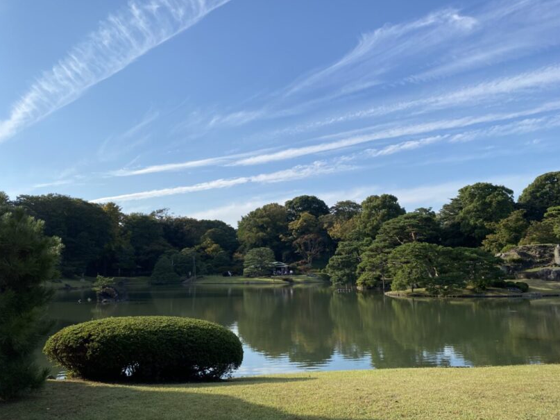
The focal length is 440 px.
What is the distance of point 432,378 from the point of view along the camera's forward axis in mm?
5953

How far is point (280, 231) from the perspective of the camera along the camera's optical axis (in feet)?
181

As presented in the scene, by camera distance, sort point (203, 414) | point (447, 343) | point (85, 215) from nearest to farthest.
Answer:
point (203, 414), point (447, 343), point (85, 215)

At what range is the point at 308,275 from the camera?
45852mm

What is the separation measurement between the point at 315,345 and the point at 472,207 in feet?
101

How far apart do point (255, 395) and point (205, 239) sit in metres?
50.1

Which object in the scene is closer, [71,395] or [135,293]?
[71,395]

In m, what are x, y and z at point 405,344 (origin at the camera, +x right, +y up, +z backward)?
(3.36, -3.61, -11.81)

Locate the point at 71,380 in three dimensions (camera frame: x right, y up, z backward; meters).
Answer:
(-2.83, -2.31, -5.94)

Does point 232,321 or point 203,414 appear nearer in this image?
point 203,414

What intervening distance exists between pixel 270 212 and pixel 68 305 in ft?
111

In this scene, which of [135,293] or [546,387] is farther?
[135,293]

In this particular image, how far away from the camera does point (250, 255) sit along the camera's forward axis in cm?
4726

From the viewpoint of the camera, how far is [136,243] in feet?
167

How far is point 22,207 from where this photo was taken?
5076 millimetres

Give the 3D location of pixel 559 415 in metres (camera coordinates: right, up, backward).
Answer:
(2.44, -1.79, -3.86)

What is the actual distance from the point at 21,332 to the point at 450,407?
4.27 meters

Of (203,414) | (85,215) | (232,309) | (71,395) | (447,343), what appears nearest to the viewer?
(203,414)

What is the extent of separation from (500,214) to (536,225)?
5.72 metres

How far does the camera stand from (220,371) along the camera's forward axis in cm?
642

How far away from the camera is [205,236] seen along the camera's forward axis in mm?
54740

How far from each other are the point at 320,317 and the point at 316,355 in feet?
23.8

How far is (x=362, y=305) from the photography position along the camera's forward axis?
72.9 feet
